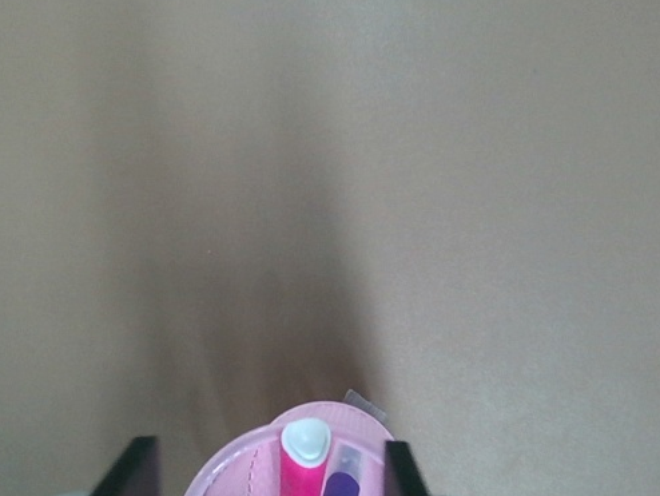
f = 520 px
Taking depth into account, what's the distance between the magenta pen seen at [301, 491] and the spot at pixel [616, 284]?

roughly 7.5 in

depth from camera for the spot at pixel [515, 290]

10.4 in or so.

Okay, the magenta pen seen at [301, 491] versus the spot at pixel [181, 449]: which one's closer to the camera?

the magenta pen seen at [301, 491]

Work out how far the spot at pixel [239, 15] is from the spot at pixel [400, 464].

roughly 10.3 in

